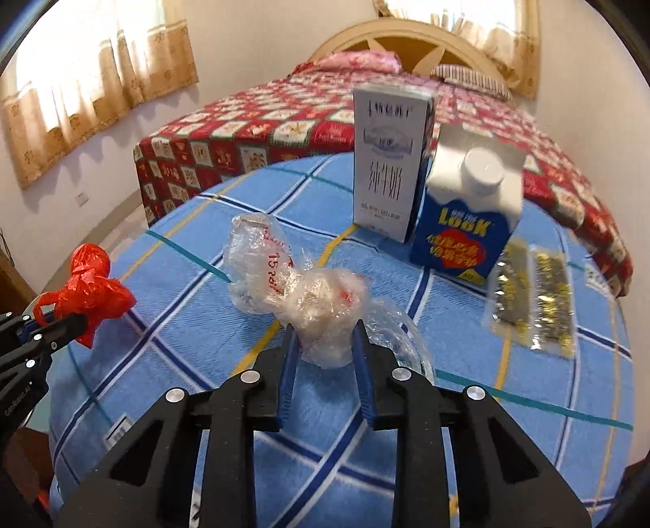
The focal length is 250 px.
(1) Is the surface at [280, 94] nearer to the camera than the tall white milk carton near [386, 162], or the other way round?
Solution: the tall white milk carton near [386, 162]
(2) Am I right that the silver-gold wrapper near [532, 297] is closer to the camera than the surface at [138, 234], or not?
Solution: yes
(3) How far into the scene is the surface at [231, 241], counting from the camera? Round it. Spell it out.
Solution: thirteen centimetres
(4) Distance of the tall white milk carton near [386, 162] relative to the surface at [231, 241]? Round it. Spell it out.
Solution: twelve centimetres
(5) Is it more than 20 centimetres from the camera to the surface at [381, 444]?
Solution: no
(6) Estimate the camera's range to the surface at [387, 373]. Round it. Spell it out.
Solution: eight centimetres
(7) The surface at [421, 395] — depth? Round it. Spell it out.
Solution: six centimetres
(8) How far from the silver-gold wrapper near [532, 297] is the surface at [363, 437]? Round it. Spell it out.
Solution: eighteen centimetres
